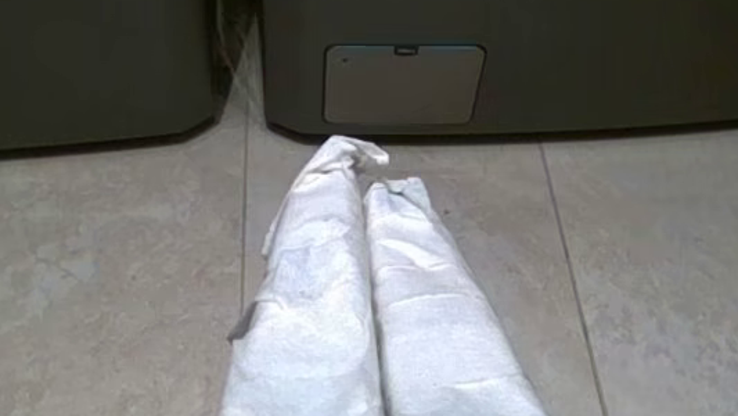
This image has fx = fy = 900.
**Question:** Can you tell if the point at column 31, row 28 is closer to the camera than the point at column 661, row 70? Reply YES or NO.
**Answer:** YES

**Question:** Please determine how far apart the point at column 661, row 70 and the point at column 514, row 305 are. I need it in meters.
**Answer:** 0.303 metres

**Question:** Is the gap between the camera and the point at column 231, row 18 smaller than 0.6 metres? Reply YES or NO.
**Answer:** NO

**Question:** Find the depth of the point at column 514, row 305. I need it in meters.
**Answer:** 0.912 metres

